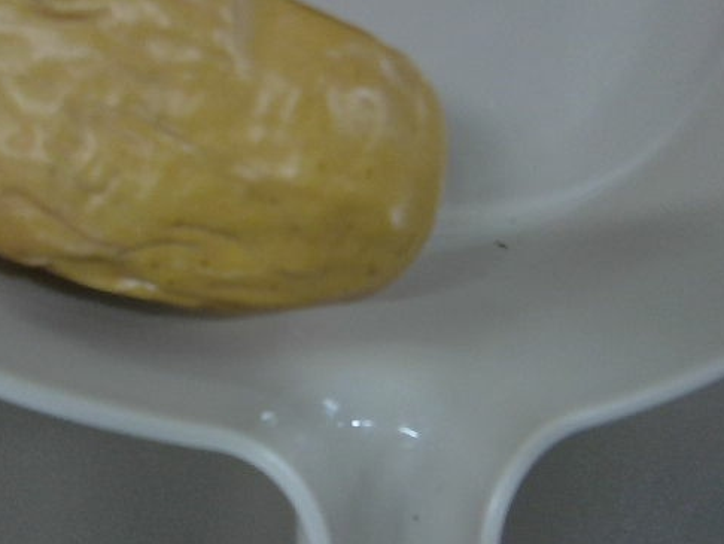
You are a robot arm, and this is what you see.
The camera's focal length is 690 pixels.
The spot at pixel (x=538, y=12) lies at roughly 15.8 centimetres from the camera.
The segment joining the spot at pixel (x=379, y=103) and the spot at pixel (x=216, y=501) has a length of 12.6 centimetres.
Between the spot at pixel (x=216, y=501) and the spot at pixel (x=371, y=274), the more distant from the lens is the spot at pixel (x=216, y=501).
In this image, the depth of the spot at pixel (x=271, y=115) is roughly 9.6 centimetres.
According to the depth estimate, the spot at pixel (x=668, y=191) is 15.5 centimetres from the camera.
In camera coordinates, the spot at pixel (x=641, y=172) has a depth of 16.1 centimetres.
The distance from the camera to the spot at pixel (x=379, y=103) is 10.0 centimetres.
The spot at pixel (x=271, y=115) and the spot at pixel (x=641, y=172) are 10.0 centimetres apart.
